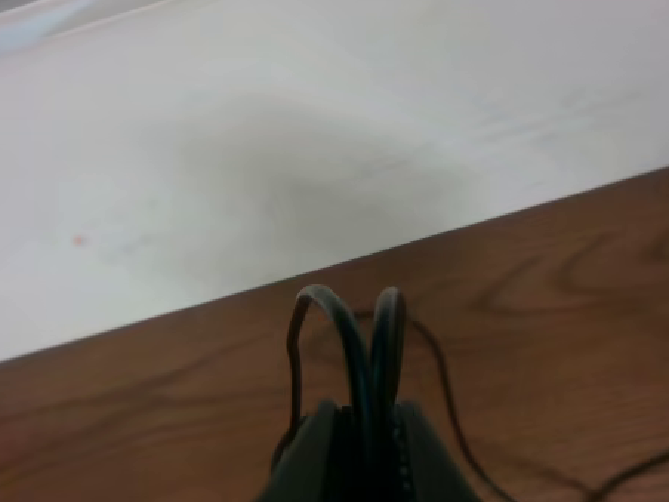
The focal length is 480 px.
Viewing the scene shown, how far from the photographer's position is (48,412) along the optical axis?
22.93 inches

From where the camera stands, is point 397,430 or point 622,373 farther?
point 622,373

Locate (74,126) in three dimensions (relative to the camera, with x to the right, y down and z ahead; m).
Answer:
(-0.194, -0.093, 0.374)

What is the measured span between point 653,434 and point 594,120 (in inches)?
12.24

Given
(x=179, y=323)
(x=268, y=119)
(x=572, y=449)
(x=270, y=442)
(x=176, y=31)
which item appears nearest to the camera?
(x=176, y=31)

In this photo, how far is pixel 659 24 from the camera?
15.38 inches

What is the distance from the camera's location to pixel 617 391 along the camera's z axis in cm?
44.8

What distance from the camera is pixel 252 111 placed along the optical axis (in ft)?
1.28

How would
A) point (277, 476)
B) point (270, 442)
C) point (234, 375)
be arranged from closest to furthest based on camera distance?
1. point (277, 476)
2. point (270, 442)
3. point (234, 375)

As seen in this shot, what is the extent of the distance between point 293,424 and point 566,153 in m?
0.41

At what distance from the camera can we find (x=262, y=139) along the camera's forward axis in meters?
0.42

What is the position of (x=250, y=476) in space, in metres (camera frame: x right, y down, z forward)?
(-0.084, 0.229, 0.490)

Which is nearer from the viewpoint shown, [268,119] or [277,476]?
[277,476]

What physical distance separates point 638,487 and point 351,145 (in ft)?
1.32

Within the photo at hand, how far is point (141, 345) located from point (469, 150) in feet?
1.47

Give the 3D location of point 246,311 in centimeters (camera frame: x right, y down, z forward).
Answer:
(-10.6, 7.4, 59.3)

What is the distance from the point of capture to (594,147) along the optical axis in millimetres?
506

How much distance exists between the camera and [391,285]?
56.6 centimetres

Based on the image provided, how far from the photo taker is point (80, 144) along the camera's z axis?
0.39 metres

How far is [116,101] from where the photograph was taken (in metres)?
0.36

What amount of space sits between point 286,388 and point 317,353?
5.1 centimetres

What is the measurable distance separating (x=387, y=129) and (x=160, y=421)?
0.40m

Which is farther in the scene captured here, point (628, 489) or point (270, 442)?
point (270, 442)
